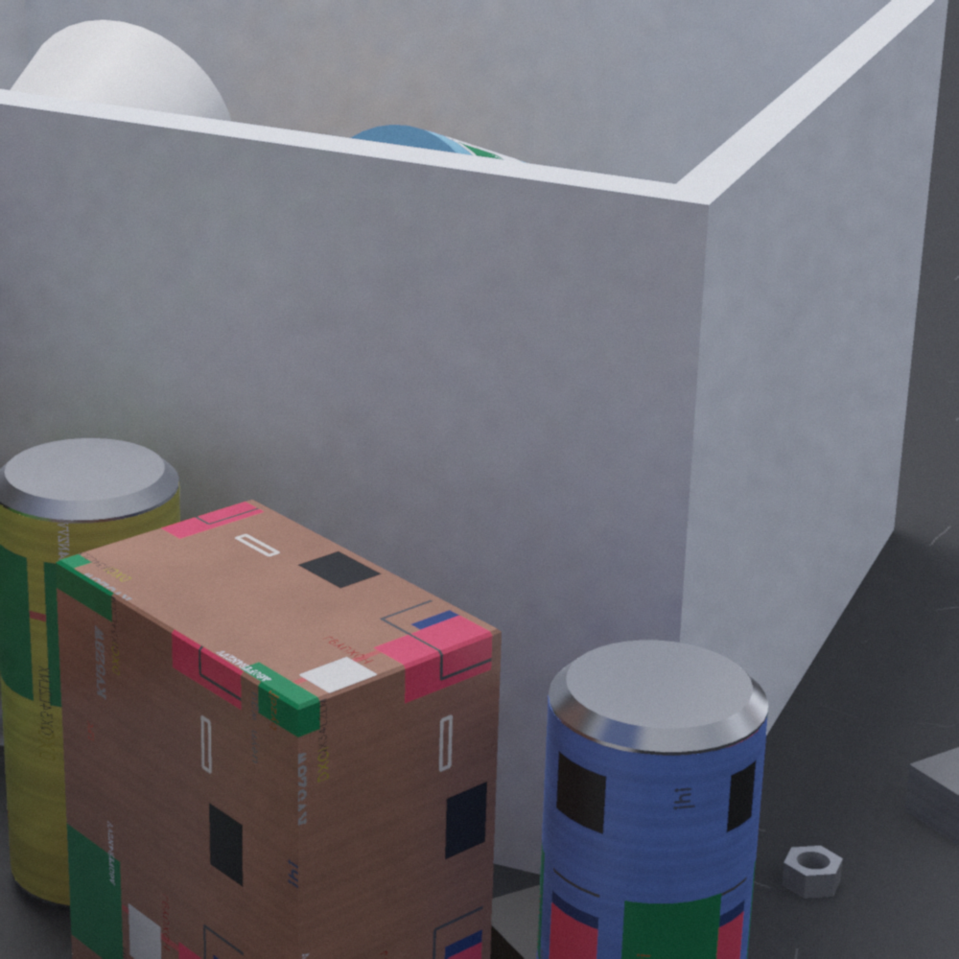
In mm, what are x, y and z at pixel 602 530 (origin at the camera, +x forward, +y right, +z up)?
(728, 35, -15)

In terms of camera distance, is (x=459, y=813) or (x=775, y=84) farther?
(x=775, y=84)

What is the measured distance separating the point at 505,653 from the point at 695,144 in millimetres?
299

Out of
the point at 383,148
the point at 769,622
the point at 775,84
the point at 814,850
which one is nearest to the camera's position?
the point at 383,148

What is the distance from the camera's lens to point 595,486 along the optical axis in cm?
72.4

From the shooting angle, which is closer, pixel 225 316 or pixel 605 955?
pixel 605 955

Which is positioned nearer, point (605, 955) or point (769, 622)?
point (605, 955)

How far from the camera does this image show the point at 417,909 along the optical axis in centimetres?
61.1

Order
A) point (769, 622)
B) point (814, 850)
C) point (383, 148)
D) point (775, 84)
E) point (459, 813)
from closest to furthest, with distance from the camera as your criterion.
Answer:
point (459, 813)
point (383, 148)
point (814, 850)
point (769, 622)
point (775, 84)

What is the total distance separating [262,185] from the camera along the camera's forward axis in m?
0.729

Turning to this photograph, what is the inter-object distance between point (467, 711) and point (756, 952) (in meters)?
0.187

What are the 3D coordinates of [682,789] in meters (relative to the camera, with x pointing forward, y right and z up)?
(0.594, 0.047, -0.073)

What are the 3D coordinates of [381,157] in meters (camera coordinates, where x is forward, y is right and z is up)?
(0.712, -0.028, 0.090)

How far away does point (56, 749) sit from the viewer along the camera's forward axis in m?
0.728

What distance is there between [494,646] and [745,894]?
0.090m

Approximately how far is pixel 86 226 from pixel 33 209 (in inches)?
0.73

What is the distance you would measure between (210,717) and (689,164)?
456 mm

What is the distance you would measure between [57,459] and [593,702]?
20.2cm

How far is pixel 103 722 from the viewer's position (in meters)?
0.629

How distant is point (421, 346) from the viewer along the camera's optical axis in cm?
72.9

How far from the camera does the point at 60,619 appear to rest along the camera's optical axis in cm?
63.2

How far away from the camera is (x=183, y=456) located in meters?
0.774

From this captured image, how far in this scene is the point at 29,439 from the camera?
794mm
